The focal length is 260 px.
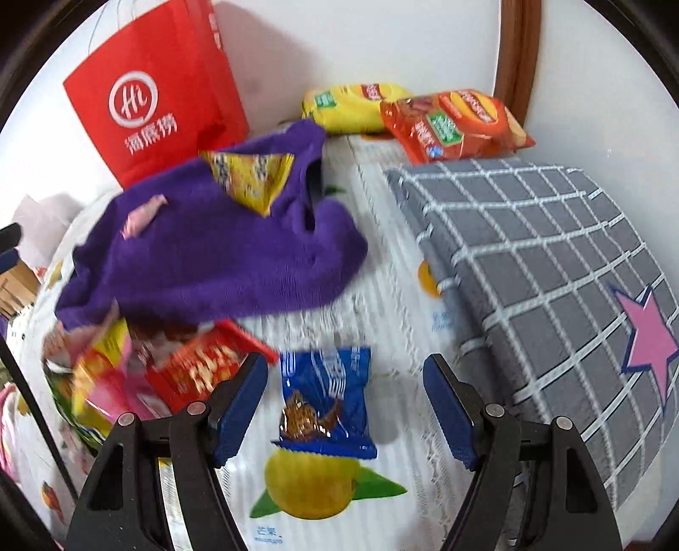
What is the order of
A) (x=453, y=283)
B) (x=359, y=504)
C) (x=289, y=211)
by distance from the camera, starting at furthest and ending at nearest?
(x=289, y=211)
(x=453, y=283)
(x=359, y=504)

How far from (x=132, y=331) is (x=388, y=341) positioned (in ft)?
0.619

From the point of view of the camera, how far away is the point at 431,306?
164mm

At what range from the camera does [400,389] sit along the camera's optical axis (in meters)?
0.139

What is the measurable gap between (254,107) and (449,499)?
531 mm

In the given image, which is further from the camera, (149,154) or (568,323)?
(149,154)

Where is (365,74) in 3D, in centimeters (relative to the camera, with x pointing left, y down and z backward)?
(-3.5, -35.5, -32.6)

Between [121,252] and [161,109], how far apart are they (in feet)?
0.634

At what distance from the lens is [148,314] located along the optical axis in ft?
0.493

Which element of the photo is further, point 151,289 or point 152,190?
point 152,190

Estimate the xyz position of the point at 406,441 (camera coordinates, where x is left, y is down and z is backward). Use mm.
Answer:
(-34, 83, -122)

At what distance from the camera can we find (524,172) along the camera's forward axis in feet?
0.654

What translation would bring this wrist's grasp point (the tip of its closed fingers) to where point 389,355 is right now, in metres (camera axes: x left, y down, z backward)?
(-0.026, 0.004, -0.021)

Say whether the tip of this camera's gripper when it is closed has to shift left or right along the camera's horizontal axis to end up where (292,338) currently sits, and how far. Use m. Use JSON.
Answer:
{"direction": "left", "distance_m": 0.035}

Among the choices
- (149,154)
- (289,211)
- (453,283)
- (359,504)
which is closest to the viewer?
(359,504)

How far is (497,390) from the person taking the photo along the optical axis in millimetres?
116

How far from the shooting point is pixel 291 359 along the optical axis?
143mm

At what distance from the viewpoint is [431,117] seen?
0.228 meters

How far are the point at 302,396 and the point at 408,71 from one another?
487 millimetres

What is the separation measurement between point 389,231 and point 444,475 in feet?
0.579

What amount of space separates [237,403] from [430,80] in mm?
518

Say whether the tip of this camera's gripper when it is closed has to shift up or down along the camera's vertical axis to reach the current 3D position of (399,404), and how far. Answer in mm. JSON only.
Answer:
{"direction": "down", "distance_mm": 29}

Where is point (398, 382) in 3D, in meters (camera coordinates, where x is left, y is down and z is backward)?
(-0.031, 0.054, -0.141)

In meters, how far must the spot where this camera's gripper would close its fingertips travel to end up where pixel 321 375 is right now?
0.016

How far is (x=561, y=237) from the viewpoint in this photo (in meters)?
0.158

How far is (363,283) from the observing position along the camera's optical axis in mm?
180

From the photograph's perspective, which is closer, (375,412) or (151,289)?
(375,412)
